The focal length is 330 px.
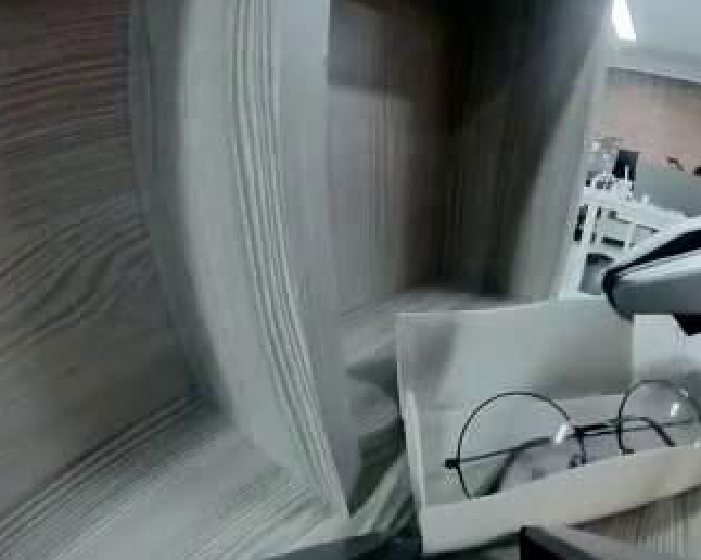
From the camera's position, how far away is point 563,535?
0.204ft

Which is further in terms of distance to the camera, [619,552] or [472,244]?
[472,244]

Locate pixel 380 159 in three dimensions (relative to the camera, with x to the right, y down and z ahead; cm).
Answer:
(2.1, -9.5, 26.3)

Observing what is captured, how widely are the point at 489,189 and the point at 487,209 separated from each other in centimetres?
1.9

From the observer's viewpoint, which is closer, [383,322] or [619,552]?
[619,552]

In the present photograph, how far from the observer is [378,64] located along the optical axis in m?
0.235

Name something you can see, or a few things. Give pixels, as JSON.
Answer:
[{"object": "glasses", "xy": [582, 439]}, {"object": "case", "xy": [517, 361]}]

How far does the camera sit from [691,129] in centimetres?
255.0

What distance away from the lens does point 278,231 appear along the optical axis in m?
0.075

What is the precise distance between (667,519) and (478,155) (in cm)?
31.2

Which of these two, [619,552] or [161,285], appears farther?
[161,285]

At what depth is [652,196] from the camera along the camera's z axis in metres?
1.415

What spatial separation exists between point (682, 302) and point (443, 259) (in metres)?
0.242

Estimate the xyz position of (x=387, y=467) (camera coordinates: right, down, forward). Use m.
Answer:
(0.012, 0.082, 0.129)

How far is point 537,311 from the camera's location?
0.529 feet

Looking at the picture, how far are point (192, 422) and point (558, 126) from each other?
0.326 metres

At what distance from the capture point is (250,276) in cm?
9.1

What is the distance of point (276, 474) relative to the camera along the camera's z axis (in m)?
0.131
